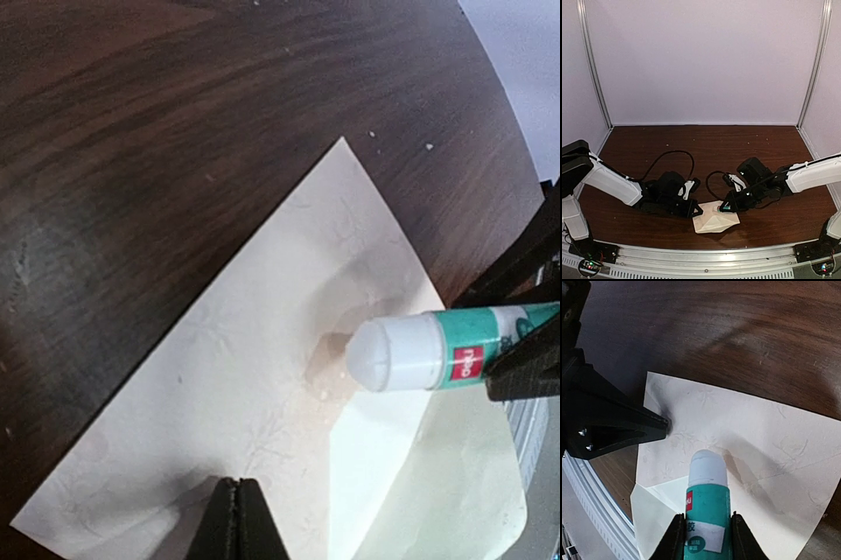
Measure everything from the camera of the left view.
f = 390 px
| axial distance tip to the pale beige envelope at x=236, y=372 | 0.021 m |
| the teal glue stick at x=433, y=351 left/right of gripper | Right |
| depth at the teal glue stick at x=433, y=351 | 0.093 m |
